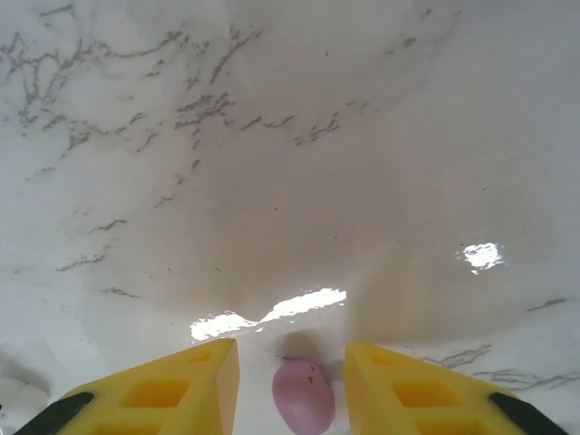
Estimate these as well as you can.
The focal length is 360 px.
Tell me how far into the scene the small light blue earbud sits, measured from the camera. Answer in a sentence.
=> I can't answer that: there isn't a small light blue earbud in the photo.
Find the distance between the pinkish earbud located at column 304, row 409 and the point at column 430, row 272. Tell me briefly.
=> Roughly 2 inches in a straight line.
